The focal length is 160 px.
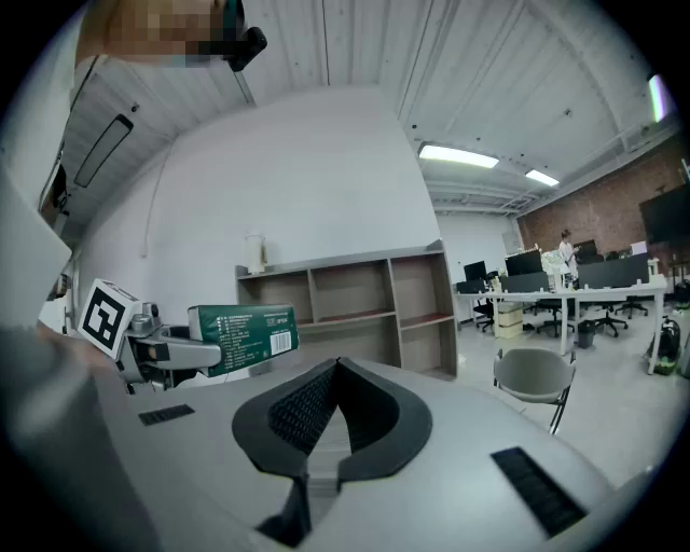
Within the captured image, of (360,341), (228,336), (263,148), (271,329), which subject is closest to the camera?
(228,336)

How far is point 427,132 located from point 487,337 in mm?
3246

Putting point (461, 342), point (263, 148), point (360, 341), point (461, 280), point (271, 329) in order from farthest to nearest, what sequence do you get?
point (461, 280) → point (461, 342) → point (263, 148) → point (360, 341) → point (271, 329)

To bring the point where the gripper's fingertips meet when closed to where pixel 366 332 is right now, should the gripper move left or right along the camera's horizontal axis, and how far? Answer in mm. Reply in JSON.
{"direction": "right", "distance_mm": 102}

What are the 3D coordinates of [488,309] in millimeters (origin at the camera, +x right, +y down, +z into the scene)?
(2707, 675, 2441)

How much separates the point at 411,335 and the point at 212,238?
1136 millimetres

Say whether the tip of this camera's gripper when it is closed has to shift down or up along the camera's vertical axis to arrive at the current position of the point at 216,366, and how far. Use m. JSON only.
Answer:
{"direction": "down", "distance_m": 0.056}

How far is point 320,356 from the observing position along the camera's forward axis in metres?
0.687

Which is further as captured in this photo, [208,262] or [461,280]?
[461,280]

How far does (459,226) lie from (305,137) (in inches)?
155.23

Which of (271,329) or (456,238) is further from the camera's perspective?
(456,238)

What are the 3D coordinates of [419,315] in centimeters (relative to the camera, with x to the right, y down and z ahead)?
(35.5, 19.5, 71.8)

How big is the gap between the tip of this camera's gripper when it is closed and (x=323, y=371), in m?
0.016

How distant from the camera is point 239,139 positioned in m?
0.815

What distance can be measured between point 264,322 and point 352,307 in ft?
1.710

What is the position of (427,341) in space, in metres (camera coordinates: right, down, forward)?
(0.400, 0.325, 0.707)

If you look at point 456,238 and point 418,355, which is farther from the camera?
point 456,238

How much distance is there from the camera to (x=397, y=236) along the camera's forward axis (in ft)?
2.500

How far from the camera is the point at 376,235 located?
759mm

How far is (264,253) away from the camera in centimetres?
64.6

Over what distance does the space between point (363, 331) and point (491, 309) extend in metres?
3.153

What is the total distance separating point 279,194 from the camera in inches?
30.25

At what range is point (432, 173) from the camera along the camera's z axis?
88.80 inches

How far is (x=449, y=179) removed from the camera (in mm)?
2409

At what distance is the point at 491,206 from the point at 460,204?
1053 millimetres

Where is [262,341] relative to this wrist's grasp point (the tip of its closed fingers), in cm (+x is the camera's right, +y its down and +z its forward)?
(-11.6, 4.7, 11.2)

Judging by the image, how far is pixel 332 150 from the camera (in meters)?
0.808
